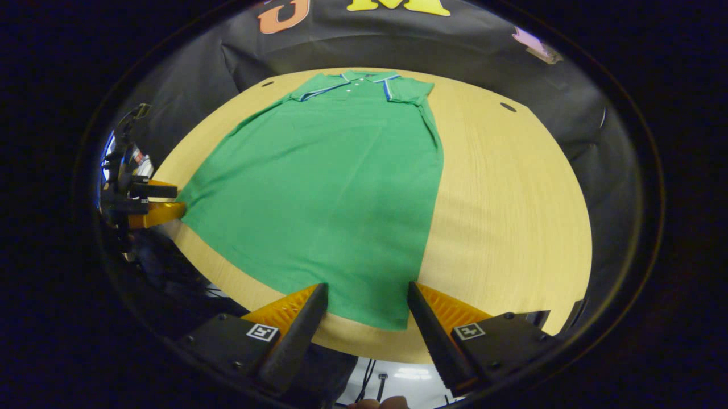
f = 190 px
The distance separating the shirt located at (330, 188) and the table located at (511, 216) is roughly 219 mm.
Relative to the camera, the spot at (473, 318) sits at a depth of 75 mm.
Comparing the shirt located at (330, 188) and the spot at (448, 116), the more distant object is the spot at (448, 116).
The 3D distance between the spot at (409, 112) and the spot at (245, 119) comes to 333 mm.
